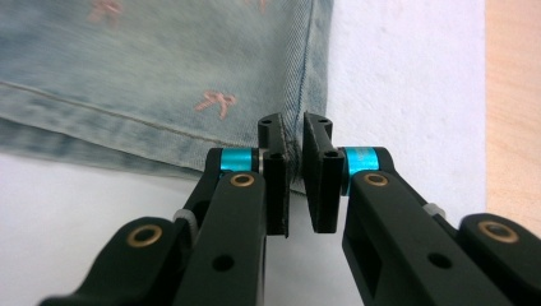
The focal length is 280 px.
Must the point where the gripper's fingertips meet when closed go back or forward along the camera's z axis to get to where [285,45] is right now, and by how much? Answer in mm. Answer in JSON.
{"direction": "forward", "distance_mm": 37}

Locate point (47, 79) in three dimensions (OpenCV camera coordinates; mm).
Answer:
(-111, -37, 137)

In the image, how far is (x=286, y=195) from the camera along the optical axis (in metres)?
0.09

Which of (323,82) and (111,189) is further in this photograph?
(323,82)

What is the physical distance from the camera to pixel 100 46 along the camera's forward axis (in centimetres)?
15.2

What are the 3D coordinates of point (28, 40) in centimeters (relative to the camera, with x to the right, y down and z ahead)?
(-13.0, -6.1, 14.9)

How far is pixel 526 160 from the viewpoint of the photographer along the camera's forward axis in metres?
0.14

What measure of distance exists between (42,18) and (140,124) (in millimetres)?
99

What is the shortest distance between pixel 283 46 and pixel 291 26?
0.64 inches

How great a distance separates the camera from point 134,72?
144mm

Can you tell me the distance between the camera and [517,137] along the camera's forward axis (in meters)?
0.15

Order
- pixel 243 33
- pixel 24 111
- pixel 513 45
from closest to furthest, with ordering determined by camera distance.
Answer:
pixel 24 111 < pixel 243 33 < pixel 513 45

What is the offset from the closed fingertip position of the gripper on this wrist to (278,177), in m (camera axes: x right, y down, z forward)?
(-0.006, -0.001, -0.025)

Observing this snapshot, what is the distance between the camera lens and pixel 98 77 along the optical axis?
0.464ft

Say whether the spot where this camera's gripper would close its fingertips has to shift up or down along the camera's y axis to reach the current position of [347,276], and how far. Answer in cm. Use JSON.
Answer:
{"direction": "down", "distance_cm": 4.0}

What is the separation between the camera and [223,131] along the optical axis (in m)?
0.13

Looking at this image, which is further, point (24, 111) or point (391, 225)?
point (24, 111)

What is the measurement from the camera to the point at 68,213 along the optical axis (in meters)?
0.11

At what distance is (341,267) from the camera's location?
0.11 meters

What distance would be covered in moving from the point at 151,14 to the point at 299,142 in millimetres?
123

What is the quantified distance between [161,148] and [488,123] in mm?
178

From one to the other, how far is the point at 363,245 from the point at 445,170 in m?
0.09

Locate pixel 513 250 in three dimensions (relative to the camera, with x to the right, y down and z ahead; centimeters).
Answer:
(4.9, 1.9, 5.5)

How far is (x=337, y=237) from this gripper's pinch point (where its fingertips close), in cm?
3.3

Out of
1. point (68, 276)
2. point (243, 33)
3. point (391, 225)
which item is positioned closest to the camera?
point (391, 225)

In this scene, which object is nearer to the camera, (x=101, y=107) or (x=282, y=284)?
(x=282, y=284)

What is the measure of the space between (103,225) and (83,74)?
0.08 meters
